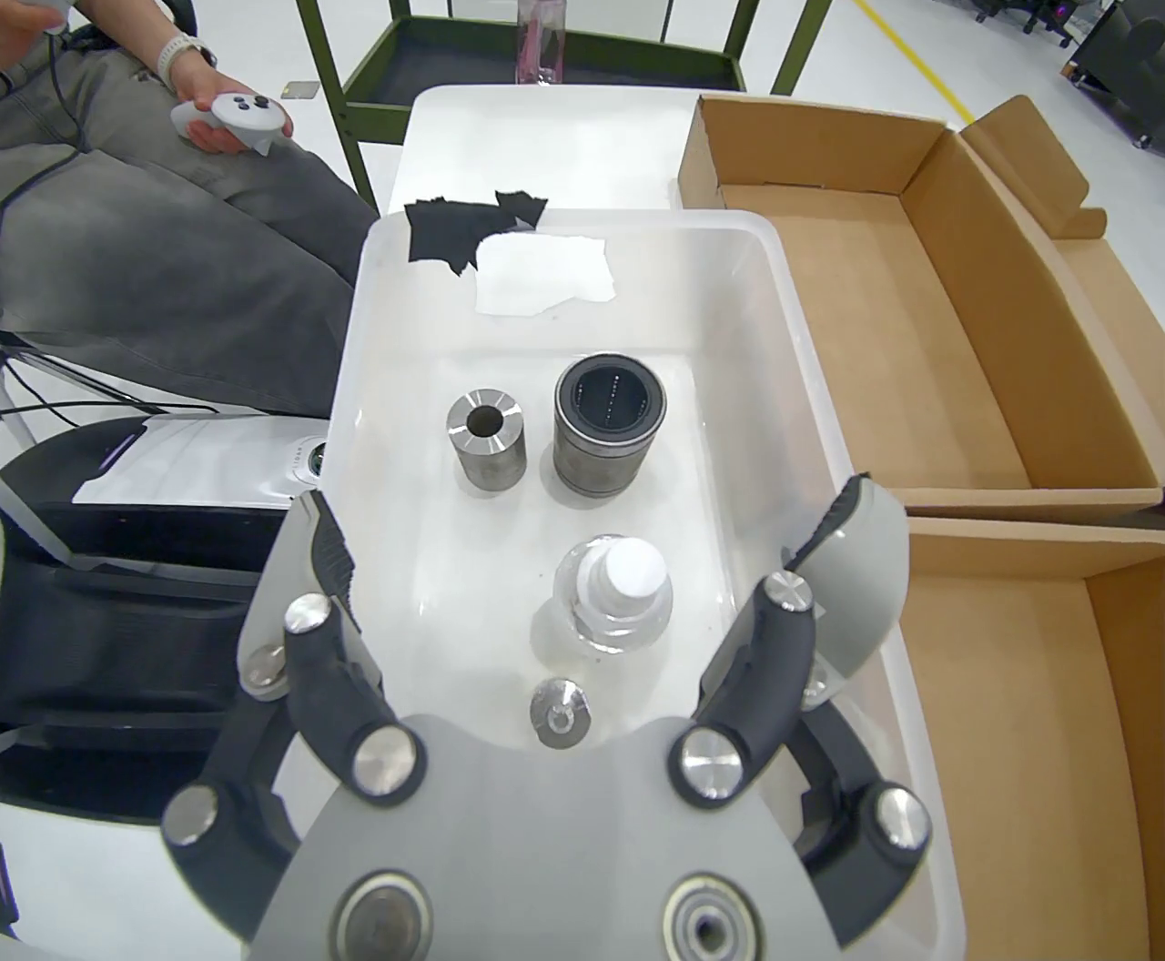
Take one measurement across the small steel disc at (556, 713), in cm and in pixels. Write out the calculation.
Actual size ≈ 2.2 cm
Opposite edges: (532, 721), (587, 705)
Size in pixels = √((587 - 532)² + (721 - 705)²) = 57 px
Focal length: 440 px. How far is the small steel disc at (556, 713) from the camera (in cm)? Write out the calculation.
Depth = focal length · actual size / size in pixels = 440 · 2.2 / 57 = 17.0 cm
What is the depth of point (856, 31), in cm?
194.5
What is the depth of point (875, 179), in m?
0.359
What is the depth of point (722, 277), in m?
0.238
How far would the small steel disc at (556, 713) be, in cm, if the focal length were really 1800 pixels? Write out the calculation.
Depth = focal length · actual size / size in pixels = 1800 · 2.2 / 57 = 69.5 cm
